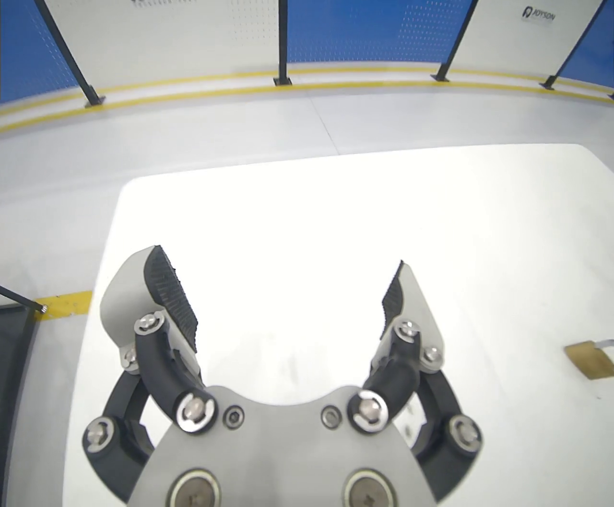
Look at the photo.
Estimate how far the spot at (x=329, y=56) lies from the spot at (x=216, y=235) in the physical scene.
2127 mm
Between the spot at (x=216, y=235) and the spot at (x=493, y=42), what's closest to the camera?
the spot at (x=216, y=235)
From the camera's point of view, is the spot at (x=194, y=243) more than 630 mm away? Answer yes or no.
no
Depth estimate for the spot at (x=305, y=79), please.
1799 mm
